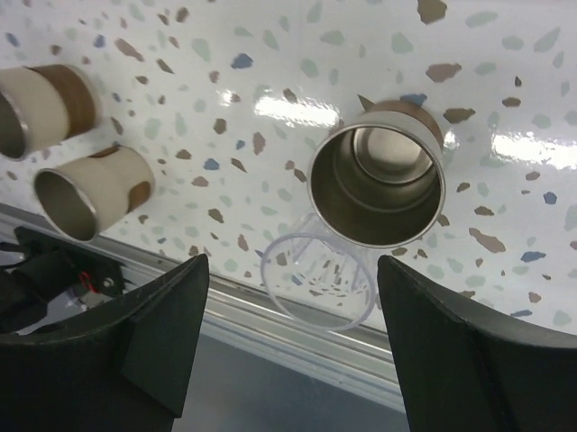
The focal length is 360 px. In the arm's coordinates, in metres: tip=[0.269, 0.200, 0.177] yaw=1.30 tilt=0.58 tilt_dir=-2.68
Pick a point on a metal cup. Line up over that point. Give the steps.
Metal cup: pixel (377, 184)
Going straight down, the gripper lands at: (374, 163)
Offset right in the image ≈ 0.005 m
Offset up in the image ≈ -0.015 m
Image right, in the arm's axes = (cos(yaw), sin(yaw)) = (cos(1.30), sin(1.30)) = (0.267, 0.964)
Image up, in the arm's axes = (-sin(yaw), cos(yaw)) = (-0.964, 0.267)
Move = offset right × image right + offset up × image up = 0.005 × (0.267, 0.964) + (-0.015) × (-0.964, 0.267) = (0.016, 0.001) m
Target = tip + move = (0.269, 0.200) + (0.016, 0.001) = (0.285, 0.201) m
Length of the move = √(0.016² + 0.001²) = 0.016 m
Lined up before moving (within 0.02 m)? 0.016 < 0.02, so yes
